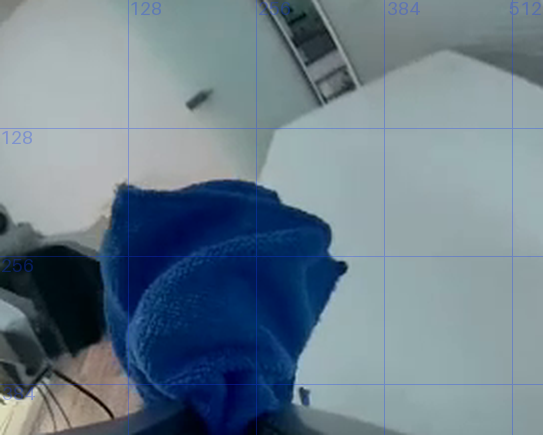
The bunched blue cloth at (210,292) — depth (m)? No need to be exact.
0.1 m
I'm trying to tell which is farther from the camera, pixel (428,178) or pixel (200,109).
pixel (200,109)
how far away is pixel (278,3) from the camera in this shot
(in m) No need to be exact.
2.1 m
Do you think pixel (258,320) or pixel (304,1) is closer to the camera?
pixel (258,320)
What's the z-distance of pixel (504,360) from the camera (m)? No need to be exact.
0.2 m
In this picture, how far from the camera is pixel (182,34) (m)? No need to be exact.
2.1 m
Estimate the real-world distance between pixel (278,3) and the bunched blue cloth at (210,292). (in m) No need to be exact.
2.6 m
